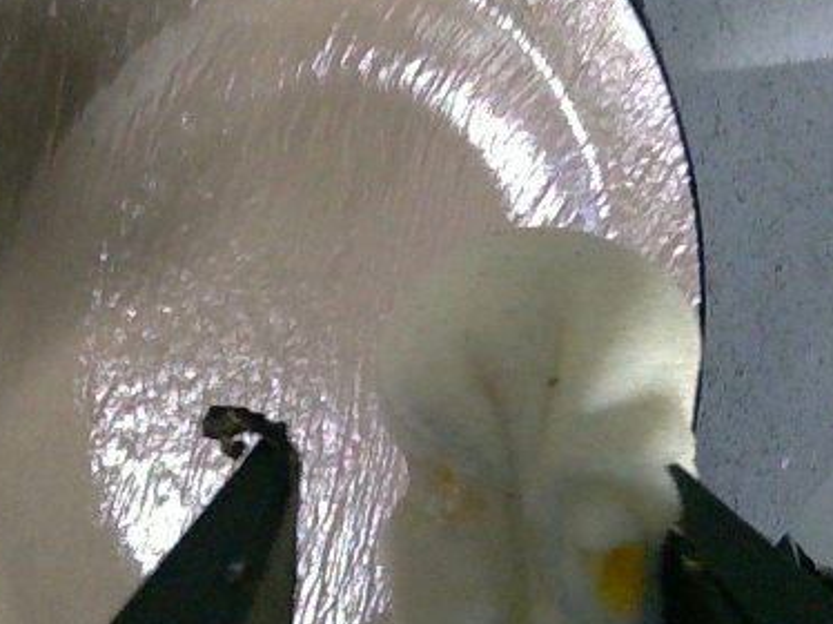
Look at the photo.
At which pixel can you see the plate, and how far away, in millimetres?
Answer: column 92, row 277, 149 millimeters
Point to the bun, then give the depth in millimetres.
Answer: column 535, row 502, 87 millimeters
